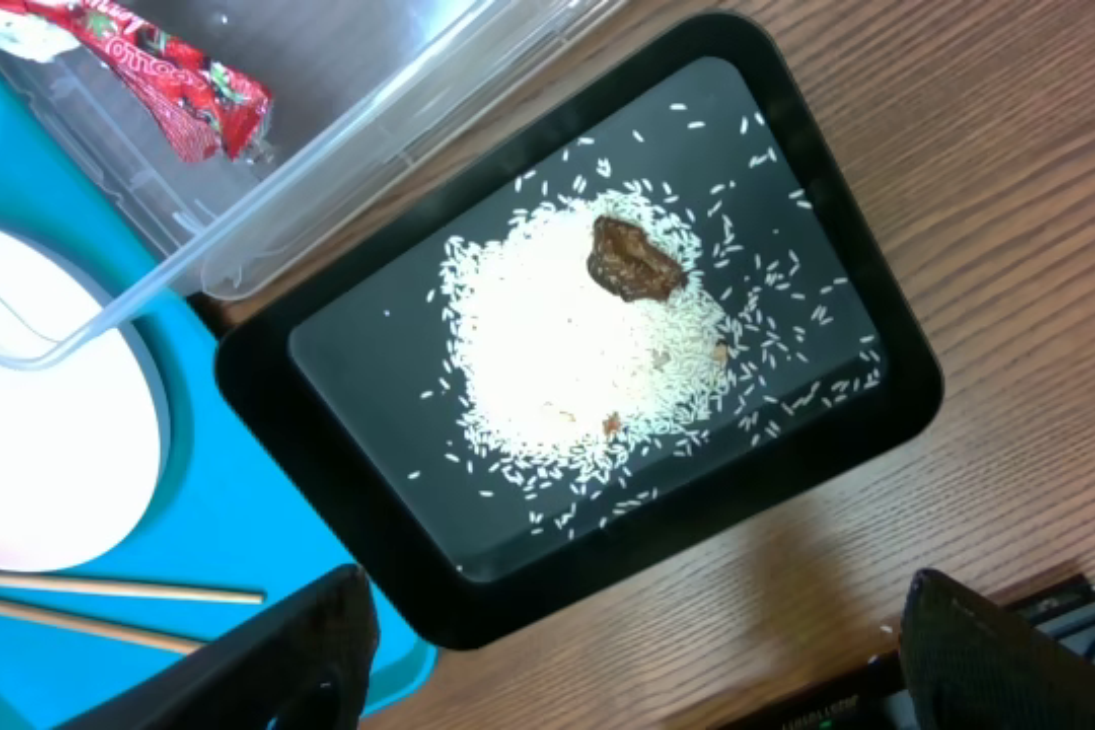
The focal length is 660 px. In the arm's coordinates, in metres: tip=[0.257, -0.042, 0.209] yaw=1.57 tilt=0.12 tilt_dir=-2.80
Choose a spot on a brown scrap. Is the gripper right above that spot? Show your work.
Brown scrap: pixel (633, 270)
Going straight down, the gripper lands at: (656, 296)
Error right in the picture ≈ -0.010 m
Error up in the picture ≈ 0.012 m
Picture right, in the arm's axes = (cos(yaw), sin(yaw)) = (cos(1.57), sin(1.57)) = (0.001, 1.000)
Picture up, in the arm's axes = (-sin(yaw), cos(yaw)) = (-1.000, 0.001)
Move = error right × picture right + error up × picture up = -0.010 × (0.001, 1.000) + 0.012 × (-1.000, 0.001) = (-0.012, -0.010) m
Target = tip + move = (0.257, -0.042) + (-0.012, -0.010) = (0.245, -0.052) m
Length of the move = √((-0.012)² + (-0.010)²) = 0.016 m
Lined up (within 0.02 m)? 0.016 < 0.02, so yes
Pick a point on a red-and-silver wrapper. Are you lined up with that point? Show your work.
Red-and-silver wrapper: pixel (205, 102)
Going straight down, the gripper lands at: (656, 296)
Error right in the picture ≈ -0.166 m
Error up in the picture ≈ 0.078 m
Picture right, in the arm's axes = (cos(yaw), sin(yaw)) = (cos(1.57), sin(1.57)) = (0.001, 1.000)
Picture up, in the arm's axes = (-sin(yaw), cos(yaw)) = (-1.000, 0.001)
Move = error right × picture right + error up × picture up = -0.166 × (0.001, 1.000) + 0.078 × (-1.000, 0.001) = (-0.078, -0.166) m
Target = tip + move = (0.257, -0.042) + (-0.078, -0.166) = (0.179, -0.208) m
Length of the move = √((-0.078)² + (-0.166)²) = 0.183 m
Lined up (within 0.02 m)? 0.183 ≥ 0.02, so no
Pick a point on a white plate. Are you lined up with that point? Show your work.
White plate: pixel (80, 412)
Going straight down, the gripper lands at: (656, 296)
Error right in the picture ≈ -0.294 m
Error up in the picture ≈ -0.067 m
Picture right, in the arm's axes = (cos(yaw), sin(yaw)) = (cos(1.57), sin(1.57)) = (0.001, 1.000)
Picture up, in the arm's axes = (-sin(yaw), cos(yaw)) = (-1.000, 0.001)
Move = error right × picture right + error up × picture up = -0.294 × (0.001, 1.000) + (-0.067) × (-1.000, 0.001) = (0.067, -0.294) m
Target = tip + move = (0.257, -0.042) + (0.067, -0.294) = (0.324, -0.336) m
Length of the move = √(0.067² + (-0.294)²) = 0.302 m
Lined up (within 0.02 m)? 0.302 ≥ 0.02, so no
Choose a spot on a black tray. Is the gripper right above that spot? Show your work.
Black tray: pixel (319, 363)
Going straight down, the gripper lands at: (656, 296)
Error right in the picture ≈ -0.165 m
Error up in the picture ≈ -0.040 m
Picture right, in the arm's axes = (cos(yaw), sin(yaw)) = (cos(1.57), sin(1.57)) = (0.001, 1.000)
Picture up, in the arm's axes = (-sin(yaw), cos(yaw)) = (-1.000, 0.001)
Move = error right × picture right + error up × picture up = -0.165 × (0.001, 1.000) + (-0.040) × (-1.000, 0.001) = (0.040, -0.165) m
Target = tip + move = (0.257, -0.042) + (0.040, -0.165) = (0.297, -0.207) m
Length of the move = √(0.040² + (-0.165)²) = 0.170 m
Lined up (within 0.02 m)? 0.170 ≥ 0.02, so no
